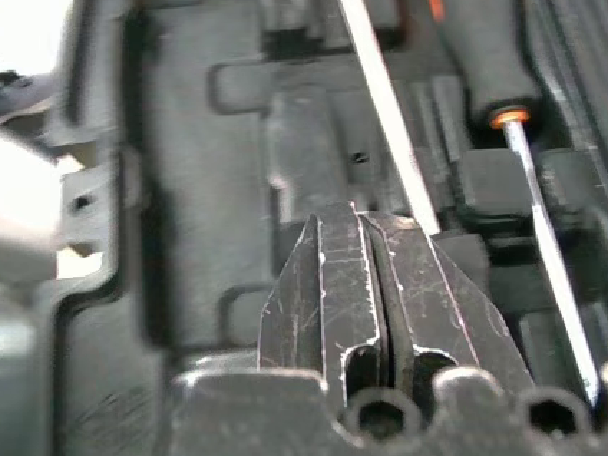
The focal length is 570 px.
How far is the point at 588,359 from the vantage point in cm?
13.1

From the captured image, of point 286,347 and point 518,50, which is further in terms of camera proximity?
point 518,50

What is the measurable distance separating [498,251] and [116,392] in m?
0.097

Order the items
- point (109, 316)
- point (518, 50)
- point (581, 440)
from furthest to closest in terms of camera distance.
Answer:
point (518, 50) > point (109, 316) > point (581, 440)

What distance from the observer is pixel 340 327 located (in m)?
0.063

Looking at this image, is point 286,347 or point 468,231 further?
point 468,231

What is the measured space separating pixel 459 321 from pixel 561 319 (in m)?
0.085

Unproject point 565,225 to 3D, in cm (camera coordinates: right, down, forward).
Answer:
(6.7, -0.1, 14.3)

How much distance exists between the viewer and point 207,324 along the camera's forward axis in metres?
0.145

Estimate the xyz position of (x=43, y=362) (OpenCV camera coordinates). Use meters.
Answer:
(-0.055, 0.028, 0.122)

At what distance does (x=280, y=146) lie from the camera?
0.488 ft

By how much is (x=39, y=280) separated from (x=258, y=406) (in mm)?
93

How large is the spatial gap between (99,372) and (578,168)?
0.127 metres

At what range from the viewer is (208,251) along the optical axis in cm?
15.4

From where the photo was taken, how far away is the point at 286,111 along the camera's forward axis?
6.05 inches

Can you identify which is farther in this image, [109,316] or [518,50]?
[518,50]

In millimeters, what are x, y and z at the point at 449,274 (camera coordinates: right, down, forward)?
(19, 6, 72)

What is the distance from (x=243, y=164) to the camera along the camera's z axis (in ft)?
0.541

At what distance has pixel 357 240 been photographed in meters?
0.077

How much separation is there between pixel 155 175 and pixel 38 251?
0.037 m

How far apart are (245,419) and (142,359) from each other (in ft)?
0.291

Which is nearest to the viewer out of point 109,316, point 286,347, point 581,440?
point 581,440

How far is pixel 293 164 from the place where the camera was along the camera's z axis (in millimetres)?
147
